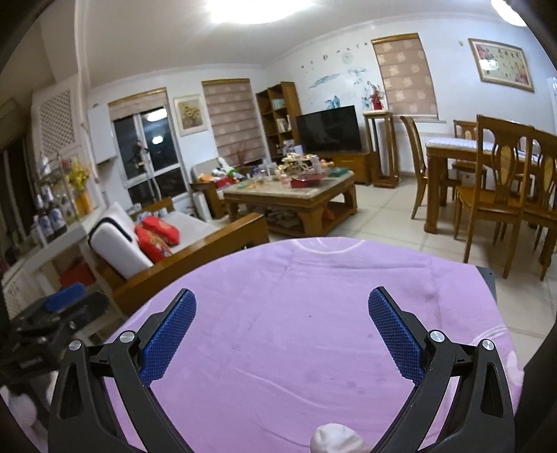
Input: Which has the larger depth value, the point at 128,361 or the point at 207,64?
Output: The point at 207,64
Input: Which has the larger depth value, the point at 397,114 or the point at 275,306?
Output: The point at 397,114
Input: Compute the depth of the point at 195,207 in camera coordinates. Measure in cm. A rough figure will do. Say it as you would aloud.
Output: Three hundred forty-six centimetres
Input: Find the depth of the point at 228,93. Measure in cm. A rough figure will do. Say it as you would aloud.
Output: Three hundred fifty-two centimetres
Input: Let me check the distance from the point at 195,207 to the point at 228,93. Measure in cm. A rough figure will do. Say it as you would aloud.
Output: Two hundred thirty-three centimetres
